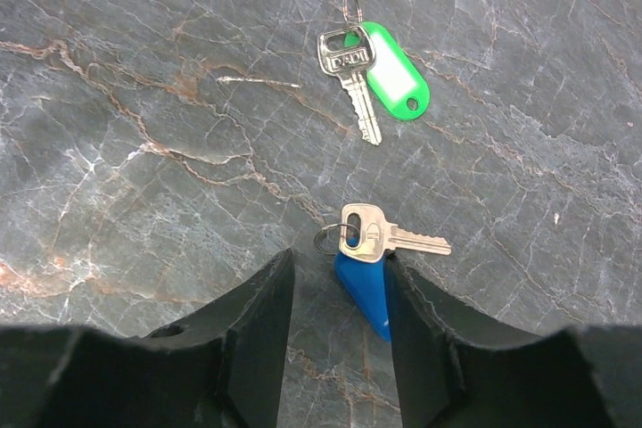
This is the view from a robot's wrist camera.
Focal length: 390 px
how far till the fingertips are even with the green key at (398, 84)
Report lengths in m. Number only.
0.072

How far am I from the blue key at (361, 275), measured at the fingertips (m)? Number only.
0.014

